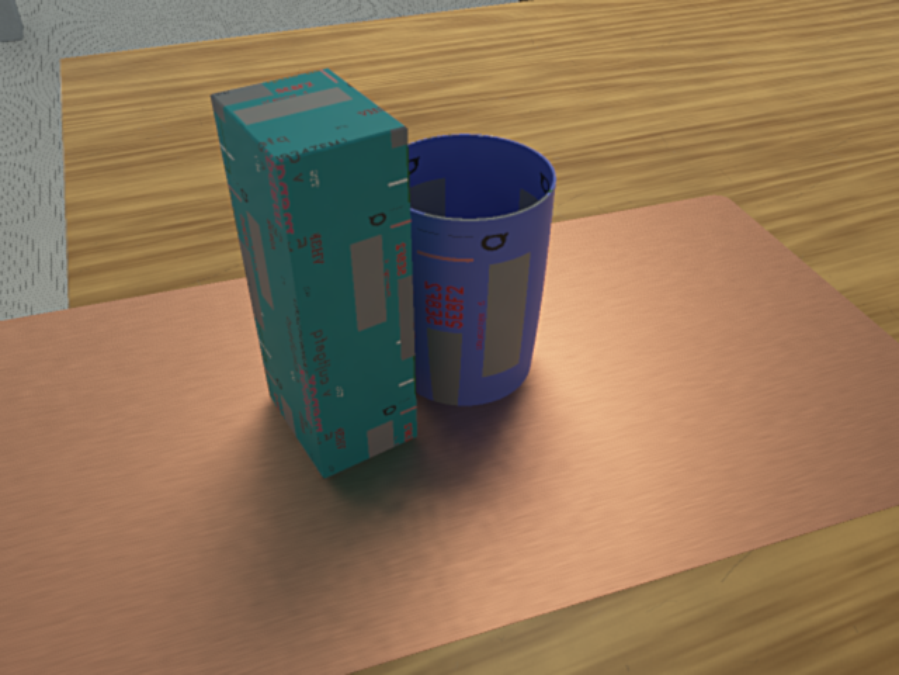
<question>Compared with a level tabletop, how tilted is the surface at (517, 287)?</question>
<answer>89 deg.</answer>
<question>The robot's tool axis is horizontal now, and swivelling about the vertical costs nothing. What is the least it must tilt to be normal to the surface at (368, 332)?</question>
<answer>0 deg.</answer>
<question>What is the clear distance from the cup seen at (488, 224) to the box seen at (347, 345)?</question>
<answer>1.1 cm.</answer>
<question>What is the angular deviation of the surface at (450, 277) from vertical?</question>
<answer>0 deg.</answer>
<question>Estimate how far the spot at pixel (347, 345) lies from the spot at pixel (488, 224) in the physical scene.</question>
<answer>8.1 cm.</answer>
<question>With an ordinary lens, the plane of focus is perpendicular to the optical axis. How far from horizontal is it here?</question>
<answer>50 deg.</answer>
